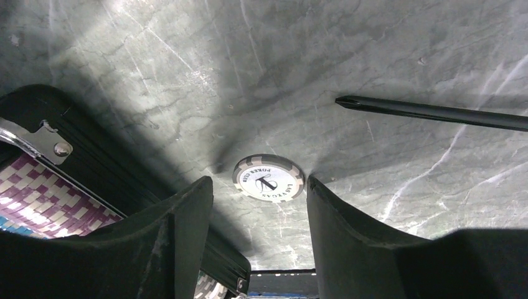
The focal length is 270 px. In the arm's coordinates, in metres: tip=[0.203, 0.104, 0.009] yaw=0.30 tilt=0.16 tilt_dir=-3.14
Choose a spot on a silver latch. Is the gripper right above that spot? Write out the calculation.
Silver latch: pixel (43, 143)
Where the gripper would land: (259, 179)
Offset right in the picture ≈ -0.077 m
Offset up in the picture ≈ 0.049 m
Picture right, in the arm's axes = (cos(yaw), sin(yaw)) = (cos(0.30), sin(0.30)) = (0.955, 0.296)
Picture up, in the arm's axes = (-sin(yaw), cos(yaw)) = (-0.296, 0.955)
Move = offset right × picture right + offset up × picture up = -0.077 × (0.955, 0.296) + 0.049 × (-0.296, 0.955) = (-0.088, 0.024) m
New position = tip + move = (0.203, 0.104) + (-0.088, 0.024) = (0.115, 0.128) m
Distance to move = √((-0.088)² + 0.024²) = 0.091 m
Lined up (within 0.02 m)? 0.091 ≥ 0.02, so no
